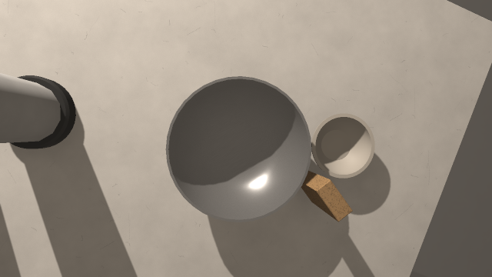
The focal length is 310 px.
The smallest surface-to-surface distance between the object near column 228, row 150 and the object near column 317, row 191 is 0.5 centimeters.
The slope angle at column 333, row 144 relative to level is 0 degrees.
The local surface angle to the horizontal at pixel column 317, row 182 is 90 degrees.
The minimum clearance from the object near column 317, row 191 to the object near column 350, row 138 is 1.1 centimeters.
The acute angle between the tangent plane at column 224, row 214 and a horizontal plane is 74 degrees.
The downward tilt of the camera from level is 85 degrees.
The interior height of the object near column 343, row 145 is 2.6 centimeters.
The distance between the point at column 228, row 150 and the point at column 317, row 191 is 13.6 centimeters.
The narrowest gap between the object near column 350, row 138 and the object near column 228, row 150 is 1.8 centimeters.
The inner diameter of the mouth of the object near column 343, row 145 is 7.5 centimeters.
